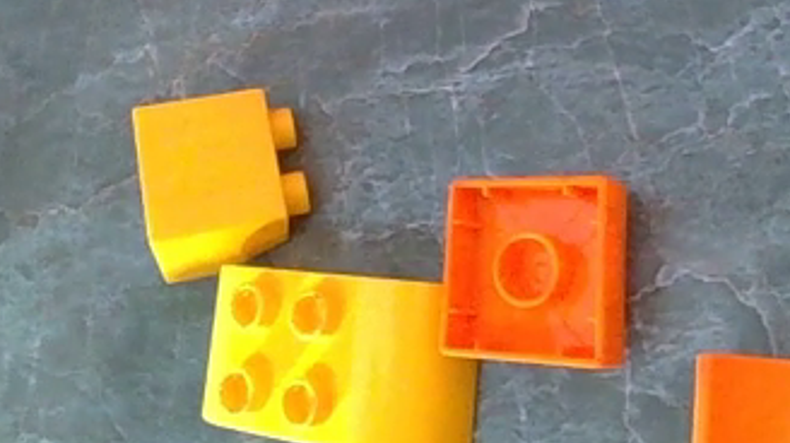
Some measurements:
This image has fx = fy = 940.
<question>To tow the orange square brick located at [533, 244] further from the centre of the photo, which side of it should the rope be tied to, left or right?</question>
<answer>Right.</answer>
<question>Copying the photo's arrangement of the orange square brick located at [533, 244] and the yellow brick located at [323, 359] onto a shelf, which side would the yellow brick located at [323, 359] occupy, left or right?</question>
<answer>Left.</answer>
